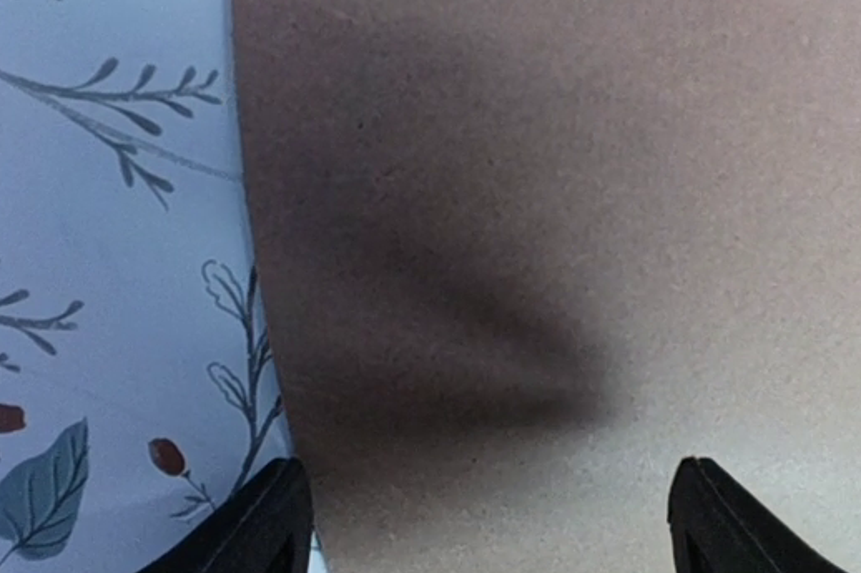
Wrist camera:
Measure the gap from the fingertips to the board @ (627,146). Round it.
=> About 7 centimeters
